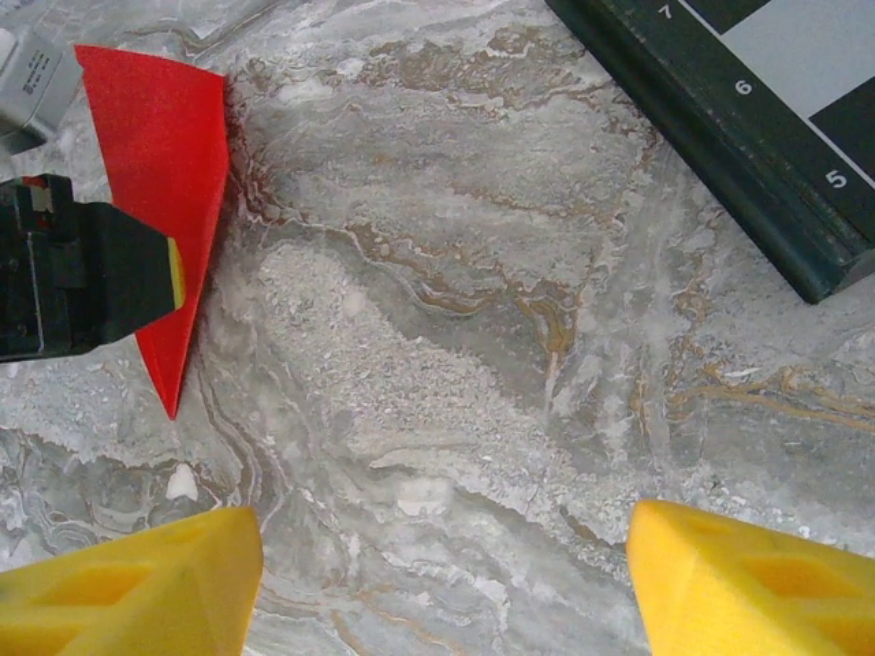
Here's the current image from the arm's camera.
> how far forward along the approach axis is the checkered board @ (758, 88) relative to the finger tips
Use millimetres. Number only.
104
> Give the lateral move that would center the gripper on the checkered board @ (758, 88). Use millimetres. Number only. Positive means right.
+95
> in the cam frame, jaws up or down toward the checkered board @ (758, 88)
up
